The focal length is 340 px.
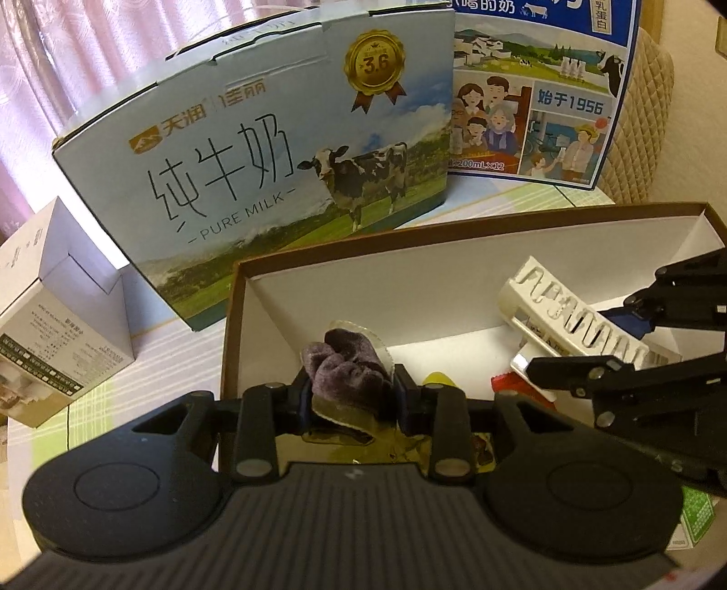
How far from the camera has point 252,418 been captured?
0.080 metres

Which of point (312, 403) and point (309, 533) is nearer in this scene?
point (309, 533)

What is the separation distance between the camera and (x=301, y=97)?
0.181m

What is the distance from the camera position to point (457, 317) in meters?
0.227

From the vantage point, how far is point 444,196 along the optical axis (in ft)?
1.069

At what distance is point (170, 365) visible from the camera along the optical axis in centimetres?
26.3

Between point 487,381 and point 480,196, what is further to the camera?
point 480,196

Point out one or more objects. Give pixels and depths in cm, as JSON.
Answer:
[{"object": "pale-blue milk carton", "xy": [272, 173], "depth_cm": 21.1}, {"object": "red wrapper", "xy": [509, 381], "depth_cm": 21.6}, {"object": "shallow brown-rimmed box", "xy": [318, 268], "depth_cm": 17.0}]

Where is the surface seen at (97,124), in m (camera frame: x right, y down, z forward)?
(-0.136, -0.088, 0.125)

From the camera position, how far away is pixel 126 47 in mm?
657

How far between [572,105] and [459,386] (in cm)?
29.2

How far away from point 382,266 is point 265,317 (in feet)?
0.239

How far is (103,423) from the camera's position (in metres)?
0.233

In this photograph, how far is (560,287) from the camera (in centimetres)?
14.7

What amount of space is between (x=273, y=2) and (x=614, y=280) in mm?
1117

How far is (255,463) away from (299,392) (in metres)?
0.050

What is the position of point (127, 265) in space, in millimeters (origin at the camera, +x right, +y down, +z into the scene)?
(-276, -29, 345)

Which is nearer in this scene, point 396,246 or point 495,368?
point 396,246
